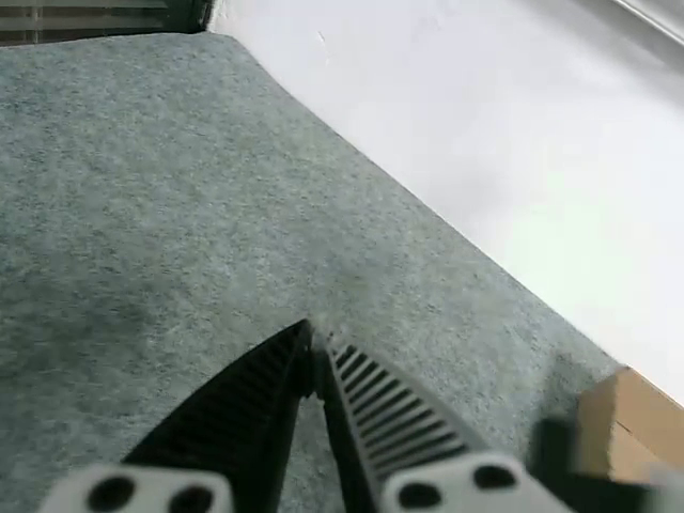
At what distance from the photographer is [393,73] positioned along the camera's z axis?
0.478 metres

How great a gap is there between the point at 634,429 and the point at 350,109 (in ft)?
1.322

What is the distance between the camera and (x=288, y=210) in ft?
1.395

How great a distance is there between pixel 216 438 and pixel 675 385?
1.682 ft

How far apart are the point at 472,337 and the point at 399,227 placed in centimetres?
12.9

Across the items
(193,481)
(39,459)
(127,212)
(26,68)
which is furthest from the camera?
(26,68)

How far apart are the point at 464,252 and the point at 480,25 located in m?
0.208

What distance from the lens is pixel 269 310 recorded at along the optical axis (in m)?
0.345

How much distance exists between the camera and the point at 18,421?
239 mm

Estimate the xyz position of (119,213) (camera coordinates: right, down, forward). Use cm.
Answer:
(-16.2, -3.1, 34.9)

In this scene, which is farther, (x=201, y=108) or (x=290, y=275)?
(x=201, y=108)

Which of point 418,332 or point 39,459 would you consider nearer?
point 39,459

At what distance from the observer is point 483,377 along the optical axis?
0.385 m

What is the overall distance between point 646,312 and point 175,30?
58.9 centimetres

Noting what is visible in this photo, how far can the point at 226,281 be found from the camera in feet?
1.137

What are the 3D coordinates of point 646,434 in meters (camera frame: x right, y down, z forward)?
(0.253, 0.149, 0.402)

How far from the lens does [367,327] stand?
0.370 m

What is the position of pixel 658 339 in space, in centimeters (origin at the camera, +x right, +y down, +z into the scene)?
(29.4, 7.7, 45.0)

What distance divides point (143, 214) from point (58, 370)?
0.437ft

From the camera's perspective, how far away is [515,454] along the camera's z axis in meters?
0.347

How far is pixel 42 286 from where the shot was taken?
0.289m

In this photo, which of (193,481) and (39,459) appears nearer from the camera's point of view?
(193,481)

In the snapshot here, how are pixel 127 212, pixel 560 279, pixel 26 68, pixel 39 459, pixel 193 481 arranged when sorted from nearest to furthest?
pixel 193 481
pixel 39 459
pixel 127 212
pixel 26 68
pixel 560 279
